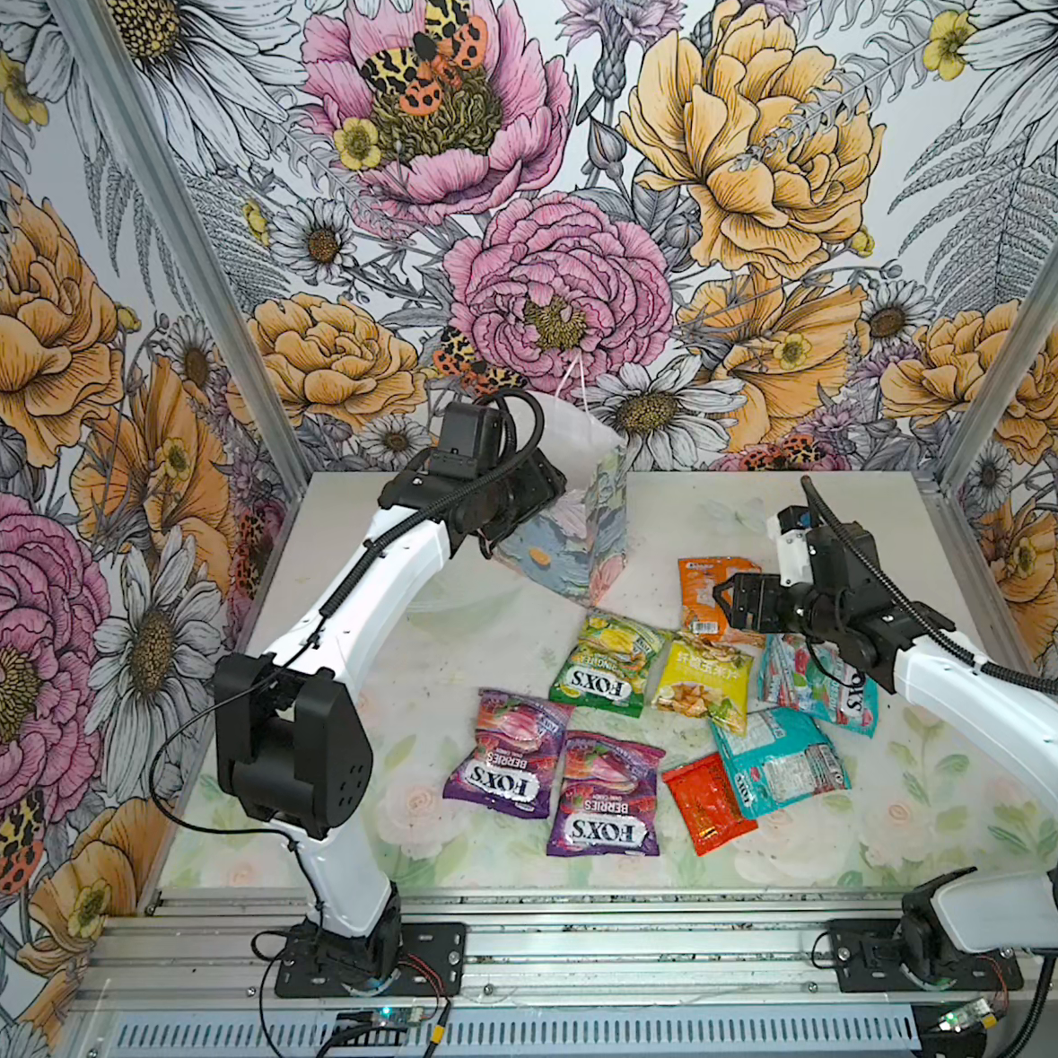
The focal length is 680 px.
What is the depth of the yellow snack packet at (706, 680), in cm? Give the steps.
Physical size: about 12.3 cm
Opposite edges: (664, 665), (748, 696)
Apparent size = sqrt((748 - 664)^2 + (696 - 665)^2) = 90 px
Distance = focal length * physical size / apparent size = 680 * 12.3 / 90 = 92.9 cm
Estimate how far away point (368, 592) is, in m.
0.540
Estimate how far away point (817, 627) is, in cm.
72.1
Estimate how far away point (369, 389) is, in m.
1.134
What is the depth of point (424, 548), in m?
0.581
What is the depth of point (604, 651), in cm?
97.1
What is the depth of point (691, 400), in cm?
115.4
